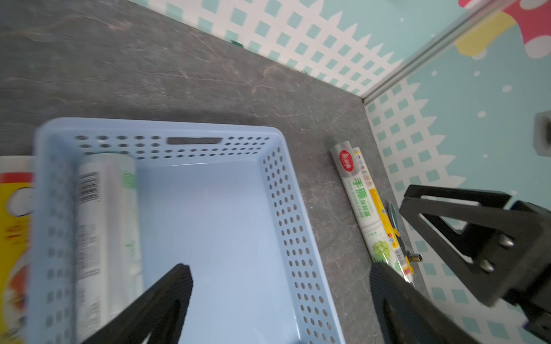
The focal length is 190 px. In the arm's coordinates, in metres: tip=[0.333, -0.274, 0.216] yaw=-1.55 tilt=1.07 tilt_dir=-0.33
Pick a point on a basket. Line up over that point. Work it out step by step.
Basket: at (224, 221)
Going straight down, the gripper lands at: (194, 277)
Offset right in the image ≈ 0.028 m
Offset up in the image ≈ 0.070 m
Image right, in the arm's axes = (cos(yaw), sin(yaw)) = (cos(-1.55), sin(-1.55)) = (0.021, -1.000)
Image up, in the arm's axes = (-sin(yaw), cos(yaw)) = (1.000, 0.021)
Move = offset right · image right + offset up · image up = 0.028 · (0.021, -1.000) + 0.070 · (1.000, 0.021) = (0.071, -0.027) m
Goal = tip + move = (0.333, -0.274) + (0.071, -0.027) = (0.404, -0.301) m
Length of the move = √(0.071² + (-0.027)²) = 0.076 m
Lined up already (within 0.02 m)? 0.076 ≥ 0.02, so no
